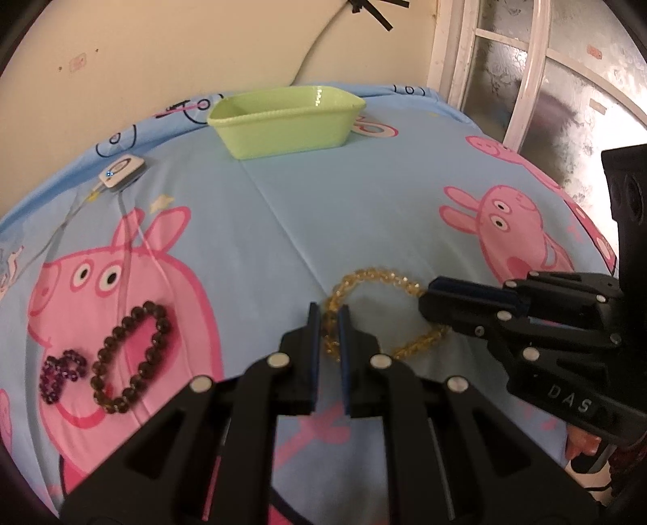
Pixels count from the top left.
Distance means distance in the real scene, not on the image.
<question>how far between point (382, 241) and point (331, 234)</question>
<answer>35 mm</answer>
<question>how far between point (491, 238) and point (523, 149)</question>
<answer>424 mm</answer>
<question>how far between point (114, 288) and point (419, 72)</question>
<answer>706 mm</answer>
